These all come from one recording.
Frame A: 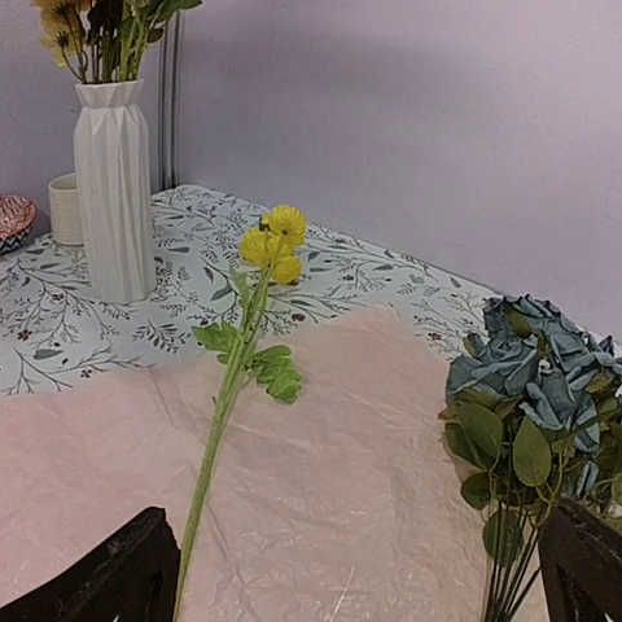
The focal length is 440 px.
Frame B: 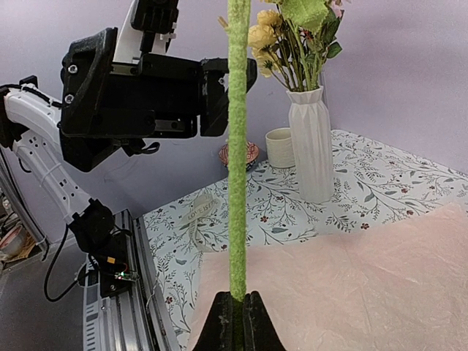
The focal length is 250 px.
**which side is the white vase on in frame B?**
Right.

